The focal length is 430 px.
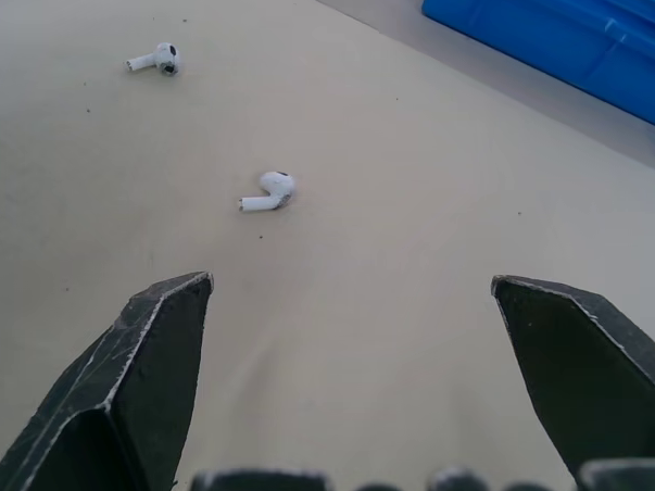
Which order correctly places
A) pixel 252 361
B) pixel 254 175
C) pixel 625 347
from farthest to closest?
pixel 254 175 > pixel 252 361 > pixel 625 347

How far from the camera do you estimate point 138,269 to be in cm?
16.3

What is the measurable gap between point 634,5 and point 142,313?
0.439m

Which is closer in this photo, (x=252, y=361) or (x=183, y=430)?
(x=183, y=430)

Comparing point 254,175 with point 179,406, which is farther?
point 254,175

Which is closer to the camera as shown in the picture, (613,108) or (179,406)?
(179,406)

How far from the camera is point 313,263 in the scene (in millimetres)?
189

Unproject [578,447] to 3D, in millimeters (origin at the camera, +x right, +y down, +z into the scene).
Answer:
(43, 35, 72)

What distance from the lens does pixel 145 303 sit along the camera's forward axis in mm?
75

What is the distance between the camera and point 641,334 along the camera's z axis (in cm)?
6.6

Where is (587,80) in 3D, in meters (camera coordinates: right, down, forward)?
(0.240, -0.152, 0.385)

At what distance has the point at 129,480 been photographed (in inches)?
2.45

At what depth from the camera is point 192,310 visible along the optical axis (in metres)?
0.090

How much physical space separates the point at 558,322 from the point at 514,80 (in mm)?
352

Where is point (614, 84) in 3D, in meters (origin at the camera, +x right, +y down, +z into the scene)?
(0.260, -0.146, 0.378)

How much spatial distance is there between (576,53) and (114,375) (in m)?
0.442

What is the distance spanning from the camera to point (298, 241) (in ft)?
0.635

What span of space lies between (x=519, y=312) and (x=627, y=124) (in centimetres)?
39.3

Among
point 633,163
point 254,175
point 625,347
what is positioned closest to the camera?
point 625,347

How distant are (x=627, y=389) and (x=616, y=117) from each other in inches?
16.27

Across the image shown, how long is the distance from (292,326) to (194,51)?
0.622 ft

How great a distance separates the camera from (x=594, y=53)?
36.5cm

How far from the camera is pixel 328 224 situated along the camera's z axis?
20.5 cm
